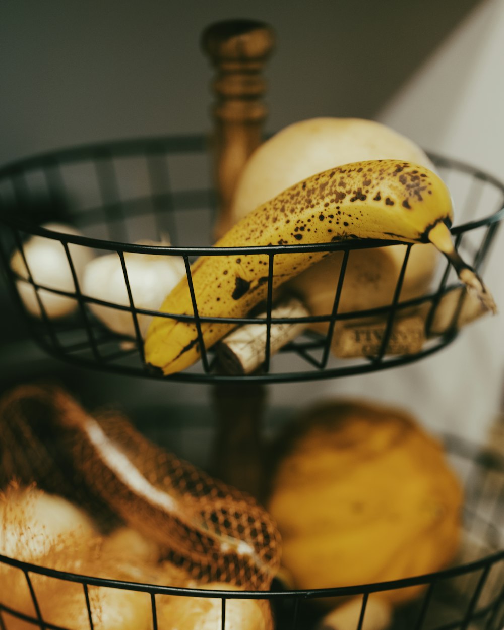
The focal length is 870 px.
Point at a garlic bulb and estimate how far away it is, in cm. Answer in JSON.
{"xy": [140, 282], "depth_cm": 45.9}
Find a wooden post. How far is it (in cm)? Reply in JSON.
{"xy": [232, 156], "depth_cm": 52.1}
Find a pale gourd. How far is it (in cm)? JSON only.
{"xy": [318, 158], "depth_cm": 45.6}
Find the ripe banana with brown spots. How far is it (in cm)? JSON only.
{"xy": [306, 222], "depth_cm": 40.6}
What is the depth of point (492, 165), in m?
0.615
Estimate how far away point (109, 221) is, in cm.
65.9
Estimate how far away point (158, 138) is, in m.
0.632
